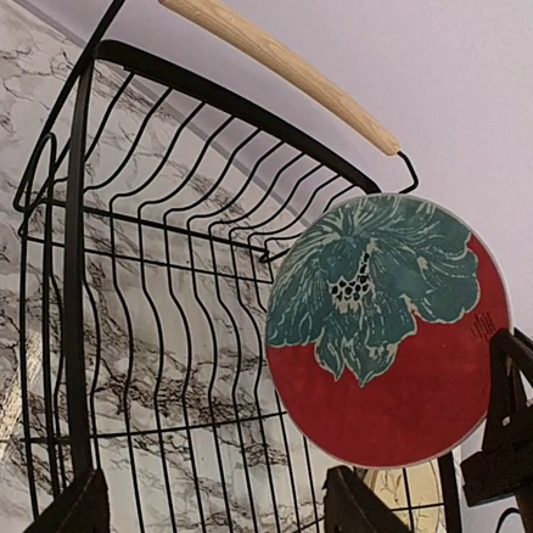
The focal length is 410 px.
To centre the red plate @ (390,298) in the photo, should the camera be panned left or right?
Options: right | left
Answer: right
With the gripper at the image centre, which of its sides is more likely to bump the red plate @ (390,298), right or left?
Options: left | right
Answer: right
